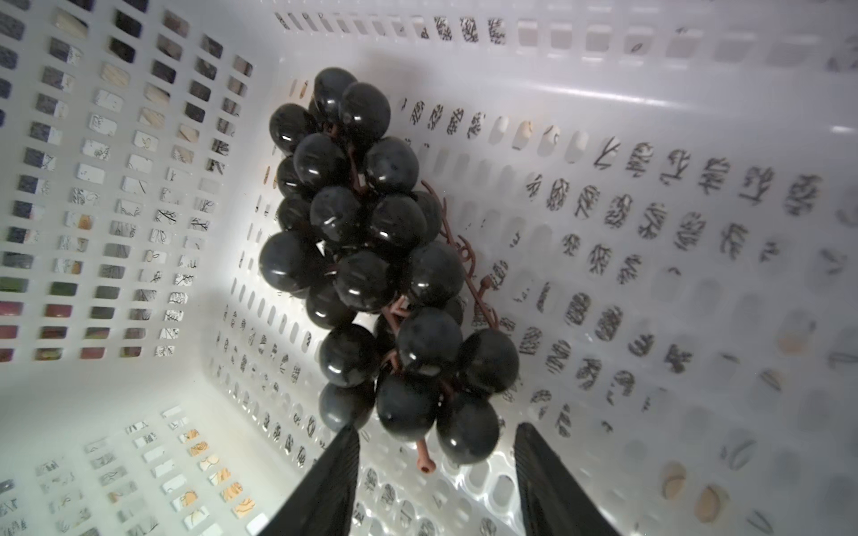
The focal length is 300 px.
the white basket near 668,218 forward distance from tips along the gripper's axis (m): 0.032
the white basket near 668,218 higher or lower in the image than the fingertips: higher
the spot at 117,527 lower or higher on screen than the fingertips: lower
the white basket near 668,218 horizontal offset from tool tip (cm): right: 7.5
